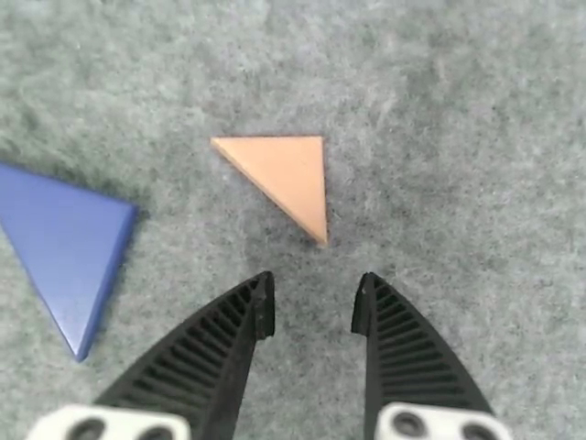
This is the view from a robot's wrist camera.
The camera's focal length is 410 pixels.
**Question:** Distance from camera to the surface at (408, 189) minus distance to the surface at (415, 395): what is it, in meters?
**Answer:** ~0.057 meters

**Question:** Let me know the depth of the surface at (106, 68). Measure in meters.
**Answer:** ~0.129 meters

**Question:** Looking at this photo, what's the depth of the tan triangle near (285, 179), in meters?
**Answer:** ~0.127 meters

**Question:** Along the viewing direction, how far away is the surface at (48, 322), in meters?
**Answer:** ~0.125 meters

